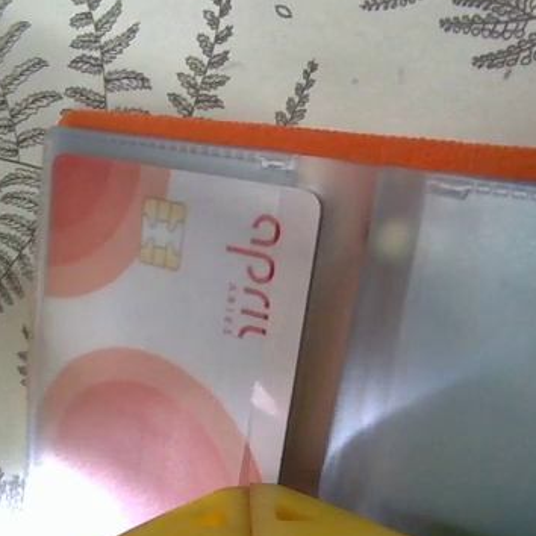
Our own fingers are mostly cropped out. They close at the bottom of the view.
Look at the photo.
Are the gripper and the pink card near (164, 338) aligned to within 0.6 inches? Yes or no?
=> No
Teleop check — nudging the hand 1.7 inches forward, would it still be short of the pink card near (164, 338)? Yes or no?
=> No
